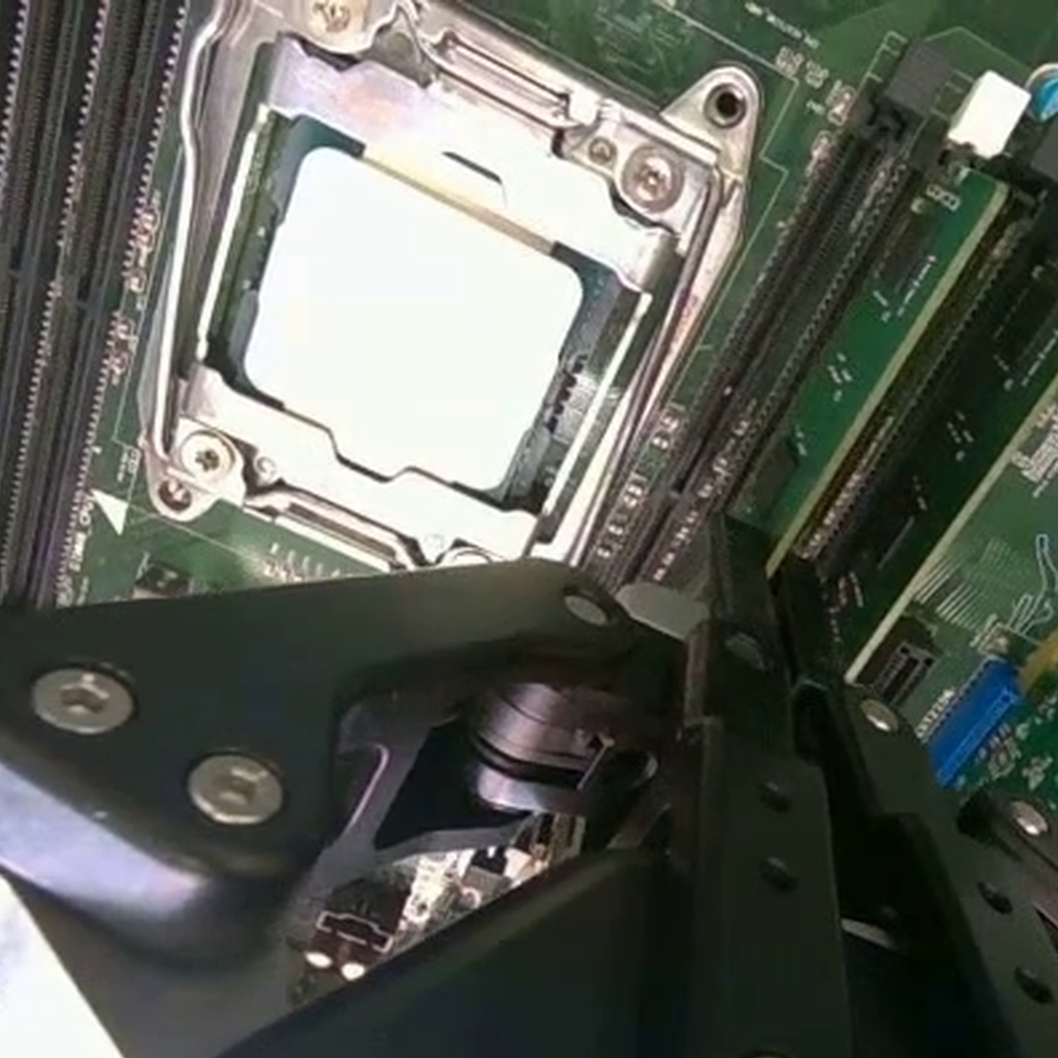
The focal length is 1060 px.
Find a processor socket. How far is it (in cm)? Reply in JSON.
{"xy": [466, 260], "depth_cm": 15.1}
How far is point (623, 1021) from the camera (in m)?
0.074
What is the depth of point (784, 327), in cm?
15.9
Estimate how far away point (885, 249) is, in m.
0.153
